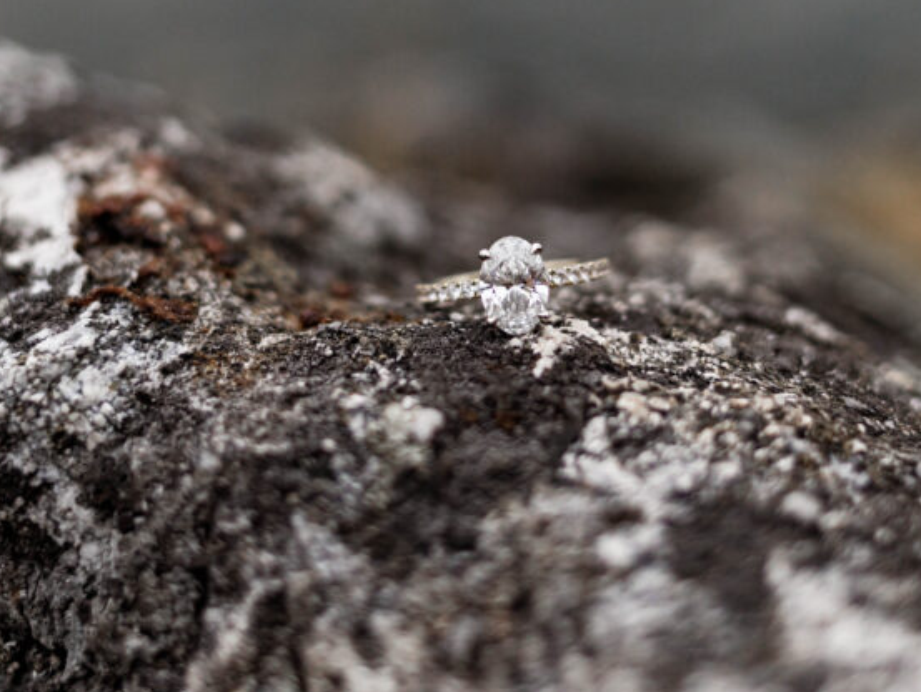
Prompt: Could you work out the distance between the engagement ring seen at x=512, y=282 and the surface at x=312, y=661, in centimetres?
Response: 4.1 cm

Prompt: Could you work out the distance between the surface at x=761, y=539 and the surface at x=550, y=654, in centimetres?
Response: 1.9 cm

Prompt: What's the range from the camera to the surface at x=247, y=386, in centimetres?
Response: 11.6 cm

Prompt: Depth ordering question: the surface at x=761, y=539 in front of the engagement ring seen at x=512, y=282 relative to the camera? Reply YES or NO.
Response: YES

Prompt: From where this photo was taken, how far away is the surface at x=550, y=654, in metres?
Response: 0.096 m

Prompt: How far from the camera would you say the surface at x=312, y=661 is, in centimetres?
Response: 9.9 cm

